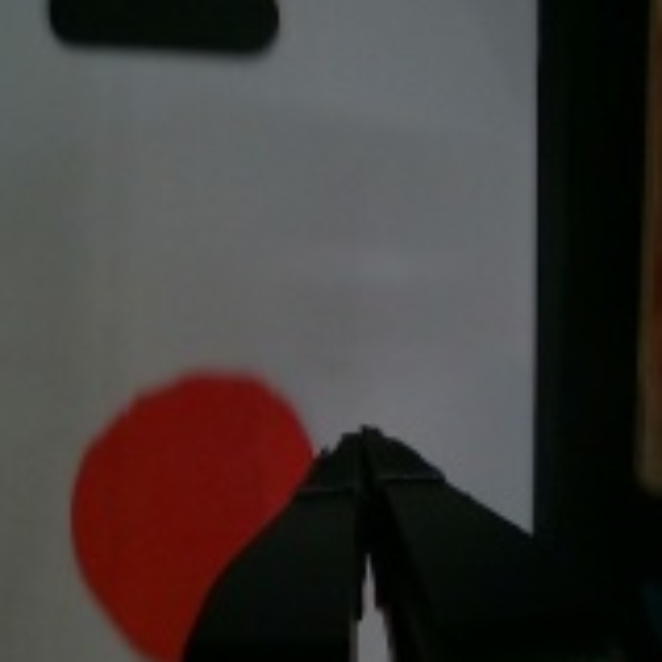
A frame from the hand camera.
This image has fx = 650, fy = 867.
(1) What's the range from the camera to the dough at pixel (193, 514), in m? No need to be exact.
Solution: about 0.23 m
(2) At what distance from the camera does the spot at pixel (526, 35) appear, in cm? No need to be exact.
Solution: about 25 cm
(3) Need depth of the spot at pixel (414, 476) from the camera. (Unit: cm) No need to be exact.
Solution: about 11 cm
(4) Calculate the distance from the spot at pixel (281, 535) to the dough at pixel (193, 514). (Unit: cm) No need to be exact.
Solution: about 14 cm
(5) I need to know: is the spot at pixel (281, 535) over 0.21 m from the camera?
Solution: no
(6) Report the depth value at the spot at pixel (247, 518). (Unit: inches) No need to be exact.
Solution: about 9 in
